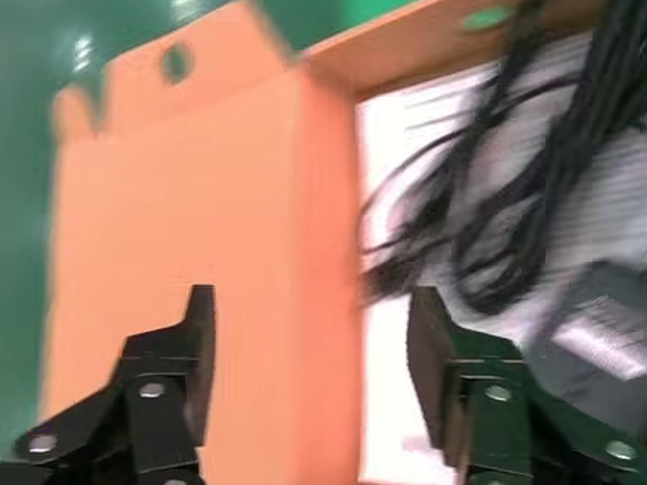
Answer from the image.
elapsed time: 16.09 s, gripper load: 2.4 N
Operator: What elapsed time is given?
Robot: The elapsed time is 16.09 s.
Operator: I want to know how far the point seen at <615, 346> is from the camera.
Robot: The range from the camera to the point seen at <615, 346> is 23.6 cm.
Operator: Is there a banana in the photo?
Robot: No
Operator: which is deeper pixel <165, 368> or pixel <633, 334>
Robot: Comparing how far pixel <165, 368> and pixel <633, 334> are from the camera, the farther is pixel <633, 334>.
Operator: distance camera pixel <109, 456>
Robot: From the lens, pixel <109, 456> is about 10.8 cm away.
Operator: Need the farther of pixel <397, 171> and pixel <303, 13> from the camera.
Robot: Of pixel <397, 171> and pixel <303, 13>, the more remote from the camera is pixel <303, 13>.
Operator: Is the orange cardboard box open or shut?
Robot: Open
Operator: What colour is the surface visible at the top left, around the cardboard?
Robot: Green
